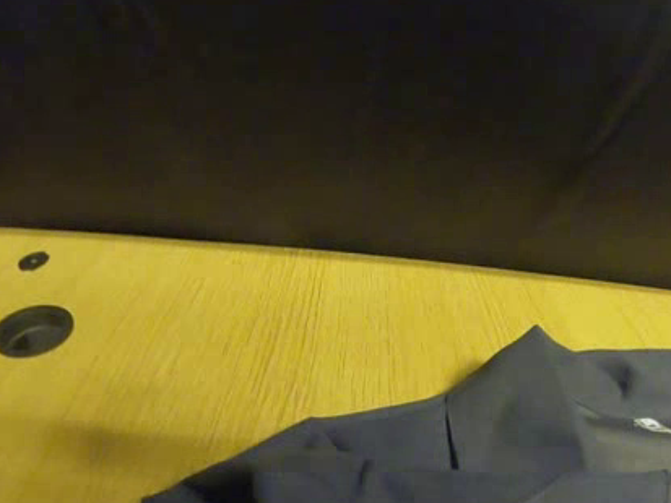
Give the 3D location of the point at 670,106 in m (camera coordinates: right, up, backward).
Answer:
(0.205, 0.108, -0.261)

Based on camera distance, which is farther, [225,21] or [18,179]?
[18,179]

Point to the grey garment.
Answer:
(571,498)

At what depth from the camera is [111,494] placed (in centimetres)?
18.4

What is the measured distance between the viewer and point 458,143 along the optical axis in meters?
0.308

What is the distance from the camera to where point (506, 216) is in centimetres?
34.9

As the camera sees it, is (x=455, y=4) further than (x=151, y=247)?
No

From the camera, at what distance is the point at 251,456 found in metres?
0.199

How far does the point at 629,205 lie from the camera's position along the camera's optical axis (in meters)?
0.325

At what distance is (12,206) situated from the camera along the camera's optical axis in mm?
374

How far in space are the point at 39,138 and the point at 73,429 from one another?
232mm

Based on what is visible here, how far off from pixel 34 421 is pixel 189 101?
0.734ft

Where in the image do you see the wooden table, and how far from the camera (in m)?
(181, 369), 0.267 m

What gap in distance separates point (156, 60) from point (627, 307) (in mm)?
382

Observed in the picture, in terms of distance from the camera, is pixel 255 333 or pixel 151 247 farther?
pixel 151 247

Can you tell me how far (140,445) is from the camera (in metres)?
0.213

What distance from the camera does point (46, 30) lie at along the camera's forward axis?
252 mm

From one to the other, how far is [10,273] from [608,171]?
1.416 feet

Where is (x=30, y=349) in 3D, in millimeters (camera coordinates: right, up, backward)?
(-181, -62, -265)
